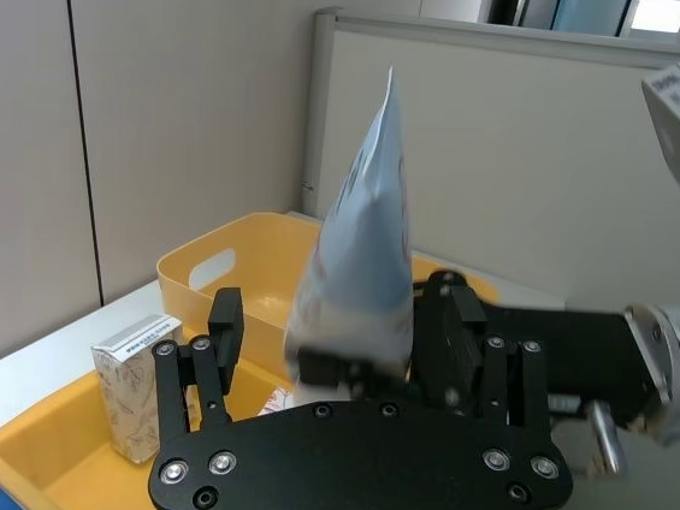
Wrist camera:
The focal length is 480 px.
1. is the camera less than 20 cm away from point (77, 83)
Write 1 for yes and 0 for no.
0
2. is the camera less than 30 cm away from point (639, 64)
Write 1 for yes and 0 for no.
0
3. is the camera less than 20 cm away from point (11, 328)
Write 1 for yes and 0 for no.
0
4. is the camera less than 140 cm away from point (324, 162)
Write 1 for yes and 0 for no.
1
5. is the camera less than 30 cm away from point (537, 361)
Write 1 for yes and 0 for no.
1
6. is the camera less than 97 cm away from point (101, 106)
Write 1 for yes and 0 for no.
1
